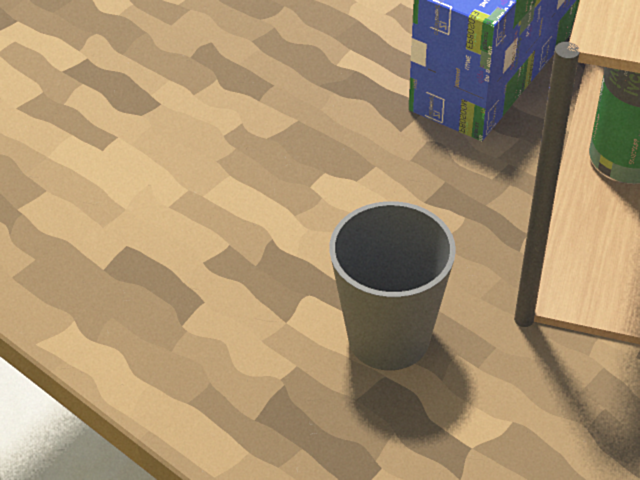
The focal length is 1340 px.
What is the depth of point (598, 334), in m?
0.806
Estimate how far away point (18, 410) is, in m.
1.621
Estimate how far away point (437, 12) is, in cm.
86.0
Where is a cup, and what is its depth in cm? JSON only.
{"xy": [391, 263], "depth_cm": 79.7}
